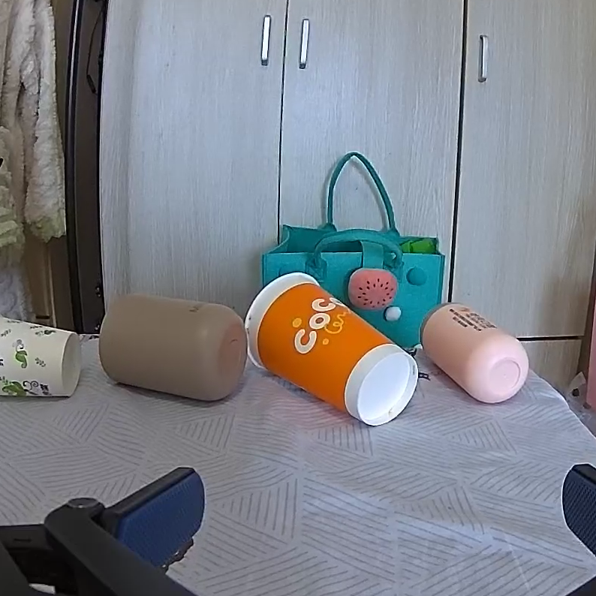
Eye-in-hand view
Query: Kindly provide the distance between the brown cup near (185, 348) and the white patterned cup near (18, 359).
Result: About 13.5 cm.
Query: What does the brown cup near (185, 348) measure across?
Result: It measures about 7.0 cm.
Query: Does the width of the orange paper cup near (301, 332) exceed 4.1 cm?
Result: yes
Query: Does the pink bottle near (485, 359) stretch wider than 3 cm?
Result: yes
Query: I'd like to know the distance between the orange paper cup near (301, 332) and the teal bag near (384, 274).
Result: They're about 45.9 cm apart.
